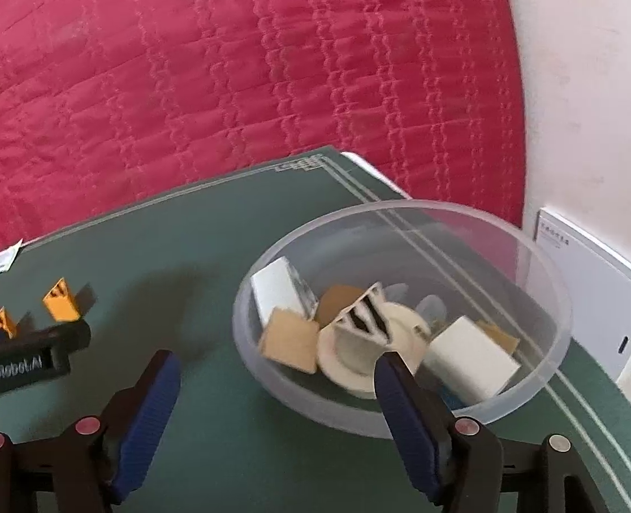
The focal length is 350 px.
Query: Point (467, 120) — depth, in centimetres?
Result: 66.5
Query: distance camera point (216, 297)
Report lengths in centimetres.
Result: 29.6
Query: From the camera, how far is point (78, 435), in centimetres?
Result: 5.9
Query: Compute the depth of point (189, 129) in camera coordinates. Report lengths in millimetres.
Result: 559
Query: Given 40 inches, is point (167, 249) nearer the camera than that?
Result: Yes
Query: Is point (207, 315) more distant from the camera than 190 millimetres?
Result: Yes
